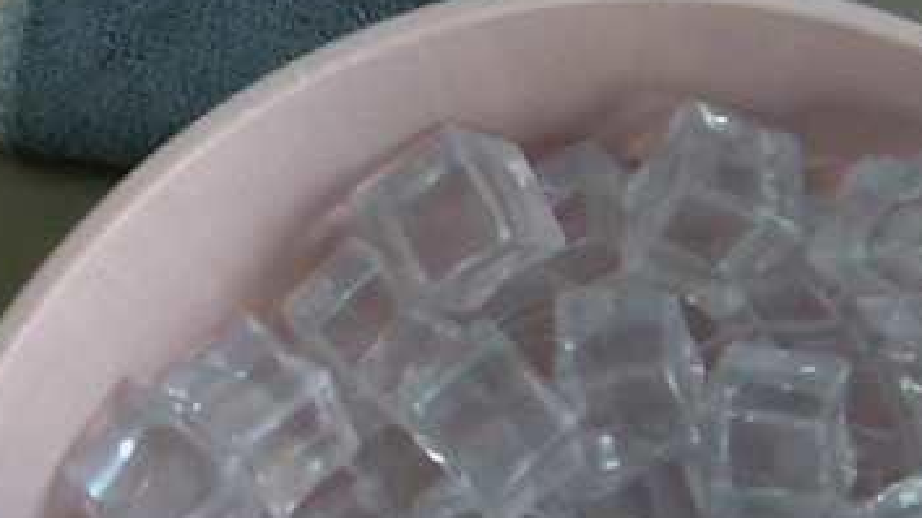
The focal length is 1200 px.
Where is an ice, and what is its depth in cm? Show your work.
Pixel: (459, 214)
Edge pixels: (389, 265), (527, 167)
Size in pixels = √((527 − 389)² + (265 − 167)²) = 169 px
Real size ≈ 2.7 cm
Depth = focal length × real size ÷ size in pixels = 1200 × 2.7 ÷ 169 = 19.2 cm
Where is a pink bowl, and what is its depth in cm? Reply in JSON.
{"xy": [207, 232], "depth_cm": 17.7}
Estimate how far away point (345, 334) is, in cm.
19.4
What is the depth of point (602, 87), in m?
0.182
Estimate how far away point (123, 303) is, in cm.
17.3
